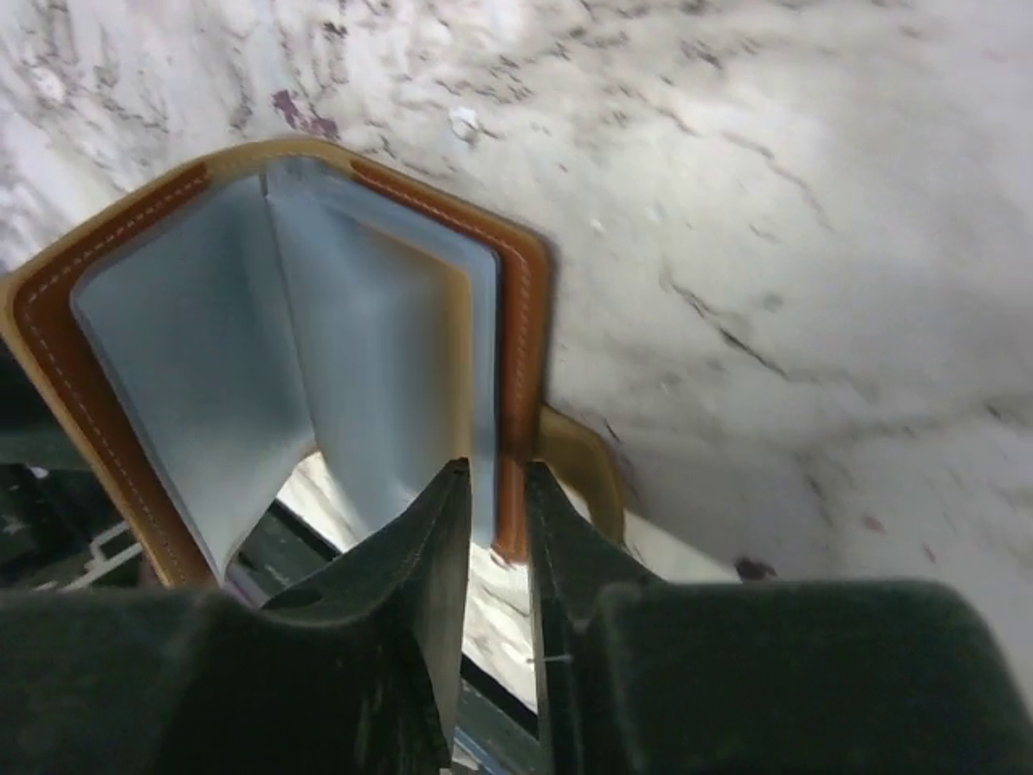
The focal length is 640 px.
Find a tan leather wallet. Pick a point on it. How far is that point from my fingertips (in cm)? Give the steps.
Where the fingertips would meet: pixel (496, 475), depth ≈ 14.9 cm
Tan leather wallet: pixel (146, 323), depth ≈ 13.9 cm
Forward = object depth - fingertip depth = 13.9 - 14.9 = -1.0 cm
Right of the fingertips ≈ -7.8 cm
Down from the fingertips ≈ -3.5 cm
Total distance = √(forward² + right² + down²) = √((-1.0)² + (-7.8)² + (-3.5)²) = 8.6 cm
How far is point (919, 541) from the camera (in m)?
0.101
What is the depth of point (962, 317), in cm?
8.1
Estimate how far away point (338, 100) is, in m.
0.141
